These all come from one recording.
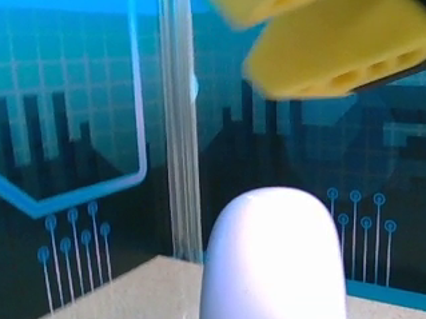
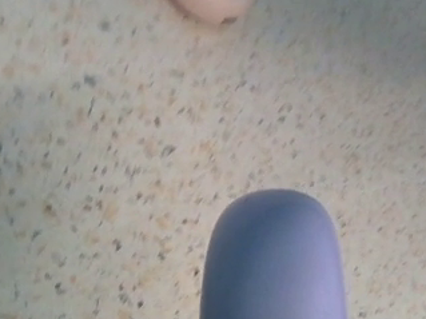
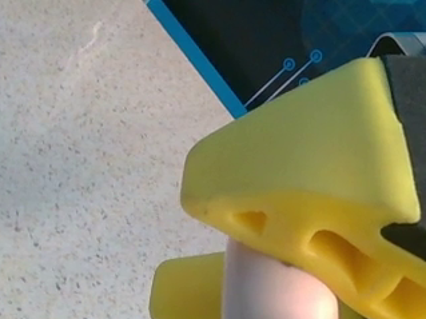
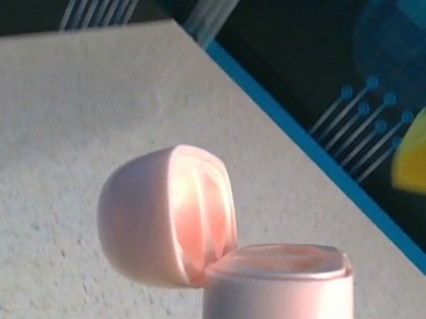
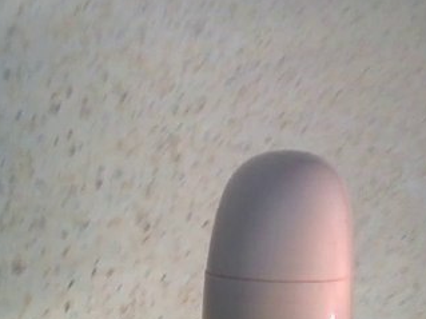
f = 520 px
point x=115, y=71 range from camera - 240 millimetres
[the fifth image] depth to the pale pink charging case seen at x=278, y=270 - 63 millimetres
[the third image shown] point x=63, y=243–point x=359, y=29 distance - 480 millimetres
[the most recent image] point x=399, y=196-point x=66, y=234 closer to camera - point x=66, y=234
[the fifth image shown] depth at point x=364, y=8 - 385 millimetres
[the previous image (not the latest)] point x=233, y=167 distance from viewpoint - 658 millimetres
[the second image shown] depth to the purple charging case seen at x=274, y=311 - 64 millimetres
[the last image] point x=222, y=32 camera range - 287 millimetres
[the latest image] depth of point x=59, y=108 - 219 millimetres
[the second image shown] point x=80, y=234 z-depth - 174 millimetres
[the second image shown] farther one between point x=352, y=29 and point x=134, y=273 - point x=352, y=29
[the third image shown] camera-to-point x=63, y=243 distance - 418 millimetres
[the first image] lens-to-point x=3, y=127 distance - 658 millimetres
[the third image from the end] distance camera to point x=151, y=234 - 486 millimetres
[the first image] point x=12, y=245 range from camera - 678 millimetres
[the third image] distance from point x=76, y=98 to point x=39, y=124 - 67 millimetres
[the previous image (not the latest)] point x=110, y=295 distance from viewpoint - 445 millimetres
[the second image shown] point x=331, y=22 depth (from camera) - 311 millimetres
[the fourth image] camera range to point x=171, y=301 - 471 millimetres
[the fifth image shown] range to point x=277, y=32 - 316 millimetres
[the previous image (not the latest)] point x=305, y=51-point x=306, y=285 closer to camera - point x=306, y=285
